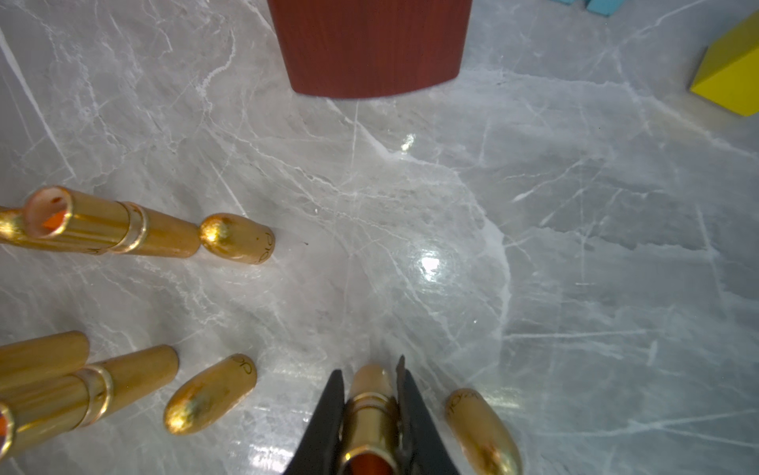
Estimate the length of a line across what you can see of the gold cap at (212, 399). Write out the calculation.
True span ≈ 1.8 cm
Opposite edges: (195, 375), (224, 414)
Span in the image = √((224 - 195)² + (414 - 375)²) = 49 px
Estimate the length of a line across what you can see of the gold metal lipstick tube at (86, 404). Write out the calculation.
True span ≈ 1.8 cm
Opposite edges: (74, 373), (94, 422)
Span in the image = √((94 - 74)² + (422 - 373)²) = 53 px
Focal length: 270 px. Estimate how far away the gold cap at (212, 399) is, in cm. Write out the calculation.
Depth = focal length × true span / span in the image = 270 × 1.8 / 49 = 9.9 cm
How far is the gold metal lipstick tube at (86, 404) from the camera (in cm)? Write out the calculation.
Depth = focal length × true span / span in the image = 270 × 1.8 / 53 = 9.2 cm
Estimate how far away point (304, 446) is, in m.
0.06
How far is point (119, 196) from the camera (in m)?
0.15
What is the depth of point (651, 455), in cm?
11.5
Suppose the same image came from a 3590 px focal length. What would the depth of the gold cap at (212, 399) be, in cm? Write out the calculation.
Depth = focal length × true span / span in the image = 3590 × 1.8 / 49 = 131.9 cm
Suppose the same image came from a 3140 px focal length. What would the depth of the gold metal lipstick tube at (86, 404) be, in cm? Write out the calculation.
Depth = focal length × true span / span in the image = 3140 × 1.8 / 53 = 106.6 cm
